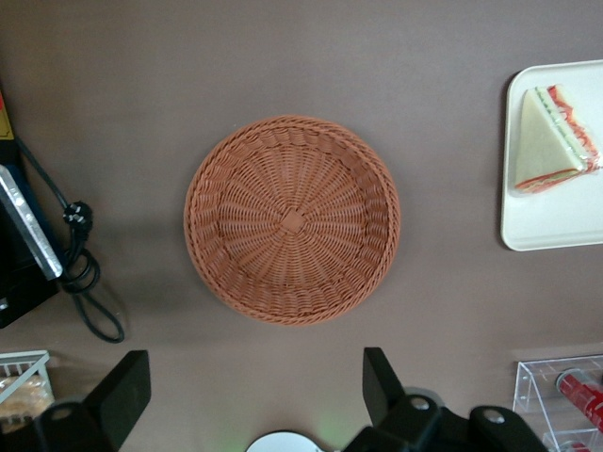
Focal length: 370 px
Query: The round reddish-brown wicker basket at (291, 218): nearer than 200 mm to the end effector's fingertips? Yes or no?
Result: no
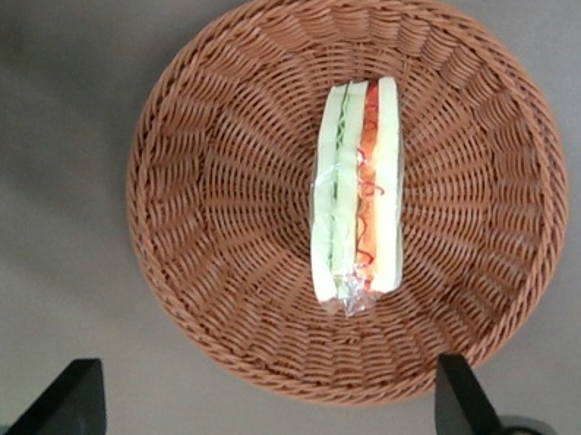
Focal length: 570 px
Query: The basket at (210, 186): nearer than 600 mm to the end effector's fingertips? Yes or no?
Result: yes
